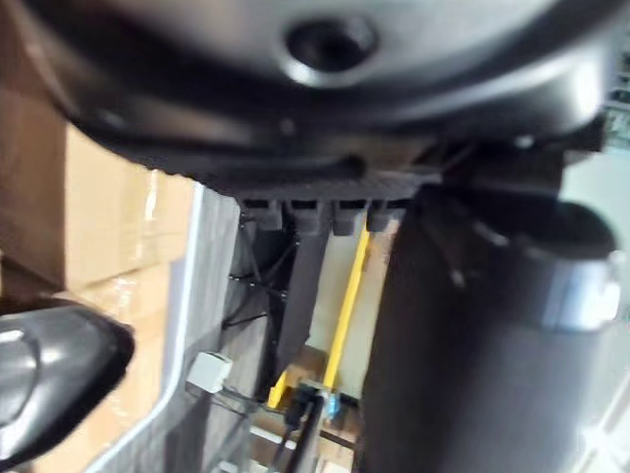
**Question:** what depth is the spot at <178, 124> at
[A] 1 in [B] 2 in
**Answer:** B

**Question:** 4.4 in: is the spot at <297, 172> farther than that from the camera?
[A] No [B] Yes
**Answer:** A

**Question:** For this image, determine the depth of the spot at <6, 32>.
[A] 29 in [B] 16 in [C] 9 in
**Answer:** C

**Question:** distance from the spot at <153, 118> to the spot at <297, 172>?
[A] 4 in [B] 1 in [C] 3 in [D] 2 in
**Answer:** B

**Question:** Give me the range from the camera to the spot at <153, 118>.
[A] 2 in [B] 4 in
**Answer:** A

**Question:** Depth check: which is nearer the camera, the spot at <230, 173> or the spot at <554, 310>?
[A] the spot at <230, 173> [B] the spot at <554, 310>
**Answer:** B

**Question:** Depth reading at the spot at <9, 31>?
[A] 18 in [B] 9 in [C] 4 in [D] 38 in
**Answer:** B

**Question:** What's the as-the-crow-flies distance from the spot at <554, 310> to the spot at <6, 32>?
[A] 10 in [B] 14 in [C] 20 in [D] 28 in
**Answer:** B

